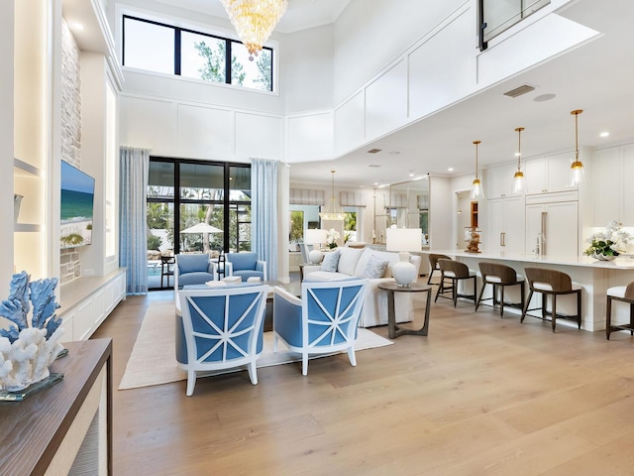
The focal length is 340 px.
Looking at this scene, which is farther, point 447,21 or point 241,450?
point 447,21

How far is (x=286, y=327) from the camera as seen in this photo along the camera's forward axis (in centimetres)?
313

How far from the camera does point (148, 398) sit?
2518 mm

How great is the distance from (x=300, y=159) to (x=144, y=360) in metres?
5.48

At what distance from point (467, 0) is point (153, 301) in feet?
21.0

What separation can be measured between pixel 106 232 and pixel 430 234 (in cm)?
731

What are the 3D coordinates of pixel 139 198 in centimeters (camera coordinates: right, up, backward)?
(-357, 79, -673)

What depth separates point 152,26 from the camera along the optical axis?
7031 millimetres

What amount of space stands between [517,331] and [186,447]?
13.1 feet

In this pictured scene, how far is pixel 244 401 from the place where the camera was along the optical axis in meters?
2.47

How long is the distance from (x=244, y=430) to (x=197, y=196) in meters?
6.19

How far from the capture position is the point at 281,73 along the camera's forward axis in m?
7.93

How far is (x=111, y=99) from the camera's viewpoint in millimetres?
5762

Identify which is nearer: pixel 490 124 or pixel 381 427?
pixel 381 427

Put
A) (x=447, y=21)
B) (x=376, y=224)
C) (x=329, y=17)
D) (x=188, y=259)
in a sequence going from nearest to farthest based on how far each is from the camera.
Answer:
1. (x=447, y=21)
2. (x=188, y=259)
3. (x=329, y=17)
4. (x=376, y=224)

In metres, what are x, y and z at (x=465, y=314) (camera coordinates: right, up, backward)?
(2.25, -1.17, -5.09)

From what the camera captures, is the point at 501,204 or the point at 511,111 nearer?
the point at 511,111

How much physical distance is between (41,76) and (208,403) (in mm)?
2885

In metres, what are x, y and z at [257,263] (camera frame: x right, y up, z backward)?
(-1.24, -0.52, -6.91)

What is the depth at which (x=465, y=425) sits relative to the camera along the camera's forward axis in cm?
217

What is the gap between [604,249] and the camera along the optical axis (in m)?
4.14

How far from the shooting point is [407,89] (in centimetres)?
489

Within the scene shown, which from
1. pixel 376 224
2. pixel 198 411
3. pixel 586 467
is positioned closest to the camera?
pixel 586 467
